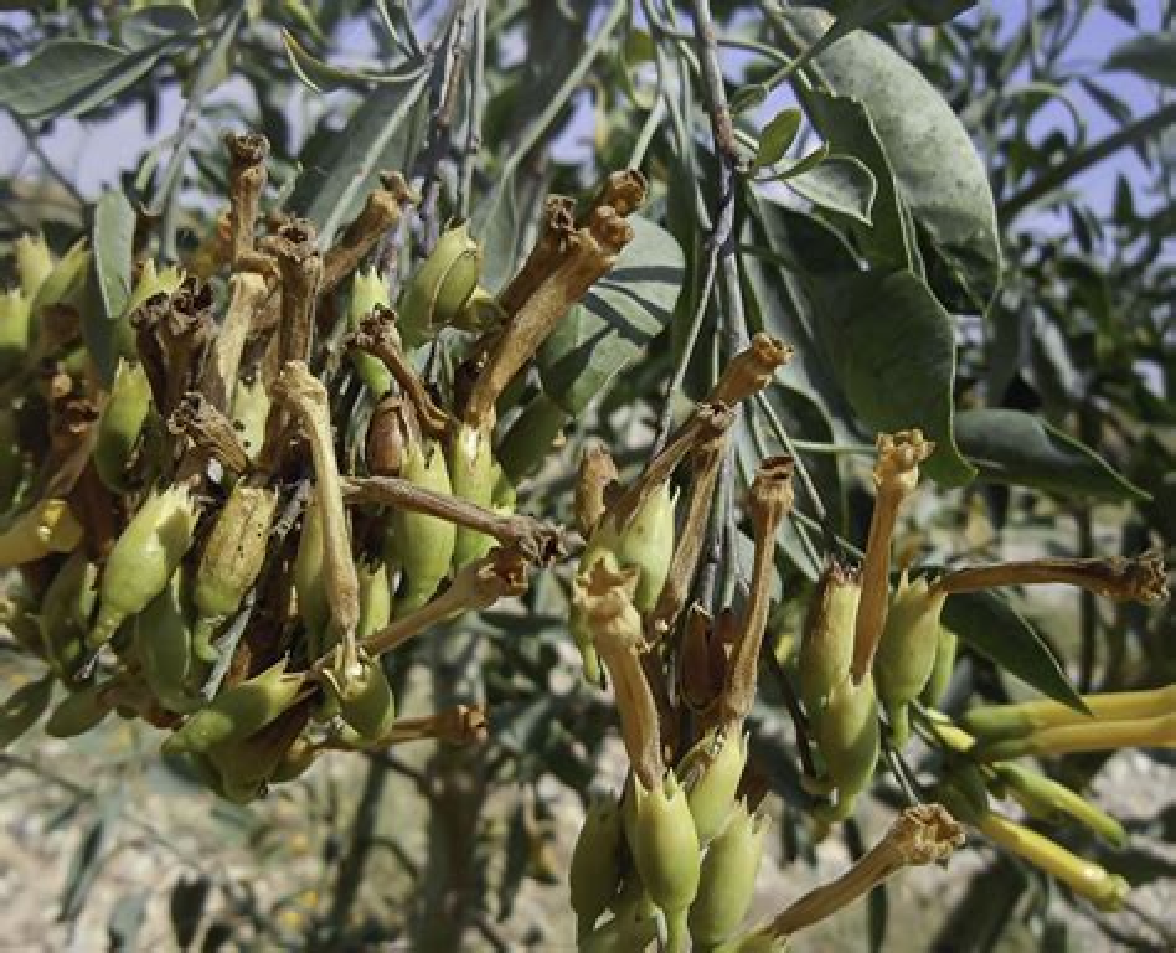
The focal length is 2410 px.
What's the depth to the elongated green leaf at 894,358? Measure in centimetres.
25.3 centimetres.
Which of the green leaf at 916,147 or the seed capsule at 231,562 is the shorter distance from the camera?
The seed capsule.
What's the camera's distance to the brown stem at 328,502? Measure in centimetres.
22.0 centimetres.
Along the viewing direction, how far away is pixel 906,162? Measure in centimetres.
27.2 centimetres.
